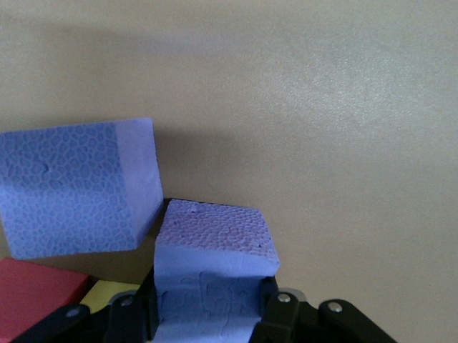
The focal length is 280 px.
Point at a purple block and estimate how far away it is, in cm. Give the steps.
Position in the image: (81, 189)
Endpoints: (73, 125), (85, 251)
Apparent span = sqrt((85 - 73)^2 + (251 - 125)^2) = 127 px
Actual span: about 5.6 cm
Distance = focal length * actual span / apparent span = 280 * 5.6 / 127 = 12.3 cm
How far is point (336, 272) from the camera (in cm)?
19.5
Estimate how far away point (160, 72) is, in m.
0.168
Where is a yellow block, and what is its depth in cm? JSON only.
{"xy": [104, 291], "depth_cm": 18.3}
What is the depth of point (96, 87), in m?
0.169
